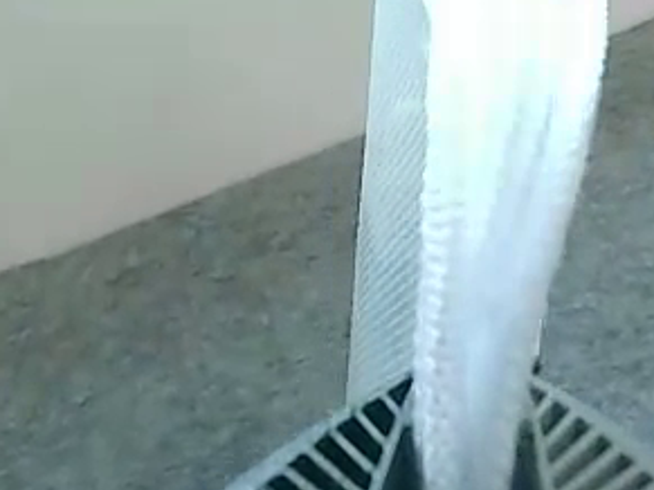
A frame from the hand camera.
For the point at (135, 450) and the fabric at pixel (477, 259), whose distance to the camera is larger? That would be the point at (135, 450).
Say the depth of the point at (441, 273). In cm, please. The depth is 11.9 cm.
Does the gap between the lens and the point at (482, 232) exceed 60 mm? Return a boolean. true
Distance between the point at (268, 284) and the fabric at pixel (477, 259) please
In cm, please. 33.5 cm
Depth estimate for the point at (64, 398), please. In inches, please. About 17.1 in.
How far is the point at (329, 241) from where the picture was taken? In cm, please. Approximately 46.1 cm.
